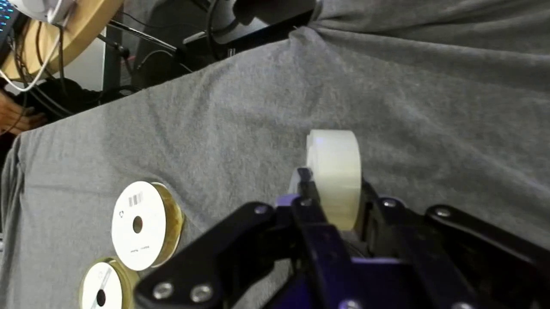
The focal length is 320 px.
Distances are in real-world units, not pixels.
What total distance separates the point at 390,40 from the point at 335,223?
179 mm

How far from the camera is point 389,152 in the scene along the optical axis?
0.256 meters

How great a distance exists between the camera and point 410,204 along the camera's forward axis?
0.243 metres

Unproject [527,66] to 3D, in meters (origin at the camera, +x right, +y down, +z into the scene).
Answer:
(0.171, -0.061, 0.214)

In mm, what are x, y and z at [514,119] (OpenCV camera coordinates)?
(163, -25, 217)

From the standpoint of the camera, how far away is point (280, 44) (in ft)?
1.068

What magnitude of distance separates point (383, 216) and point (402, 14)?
7.91 inches

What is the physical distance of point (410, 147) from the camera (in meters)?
0.248

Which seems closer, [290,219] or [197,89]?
[290,219]

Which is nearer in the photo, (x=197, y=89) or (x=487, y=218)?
(x=487, y=218)

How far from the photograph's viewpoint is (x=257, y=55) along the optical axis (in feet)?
1.114

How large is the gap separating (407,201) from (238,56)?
0.763ft

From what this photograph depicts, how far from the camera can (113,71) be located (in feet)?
4.754

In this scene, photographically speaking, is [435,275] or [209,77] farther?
[209,77]

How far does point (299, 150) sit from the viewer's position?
0.299m

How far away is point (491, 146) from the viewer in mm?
221

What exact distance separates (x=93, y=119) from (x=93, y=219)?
0.151 m

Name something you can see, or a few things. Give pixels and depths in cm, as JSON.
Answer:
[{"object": "tape", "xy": [337, 171], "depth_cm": 14.9}]
